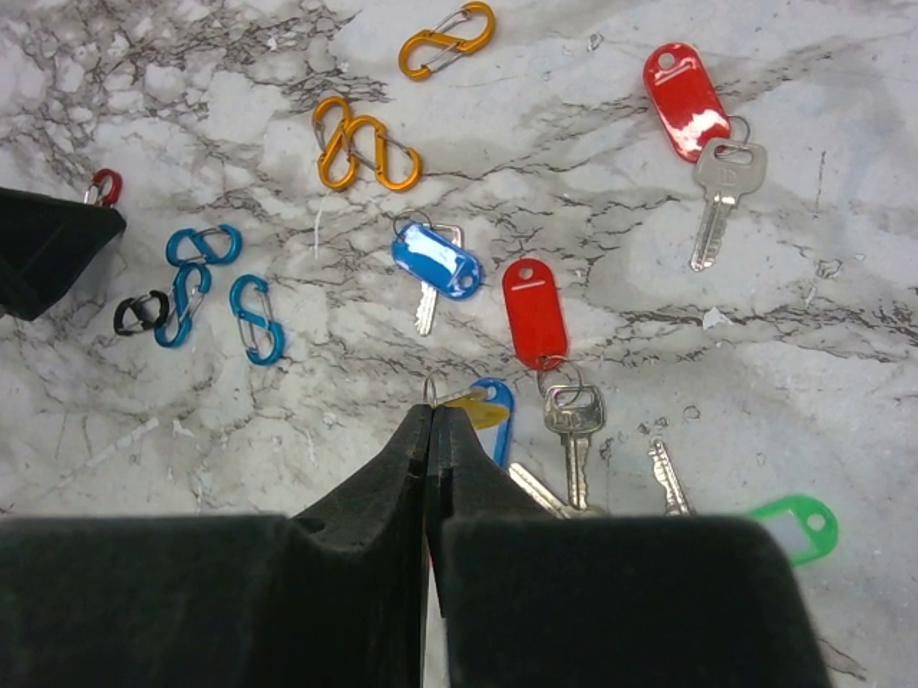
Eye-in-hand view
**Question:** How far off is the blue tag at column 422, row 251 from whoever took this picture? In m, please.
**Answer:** 0.261 m

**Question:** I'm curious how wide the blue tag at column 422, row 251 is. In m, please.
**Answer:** 0.021 m

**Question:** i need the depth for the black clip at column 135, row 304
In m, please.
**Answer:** 0.324 m

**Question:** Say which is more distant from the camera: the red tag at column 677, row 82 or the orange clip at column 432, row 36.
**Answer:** The orange clip

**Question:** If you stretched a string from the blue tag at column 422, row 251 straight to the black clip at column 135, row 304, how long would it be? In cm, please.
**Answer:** 18.3 cm

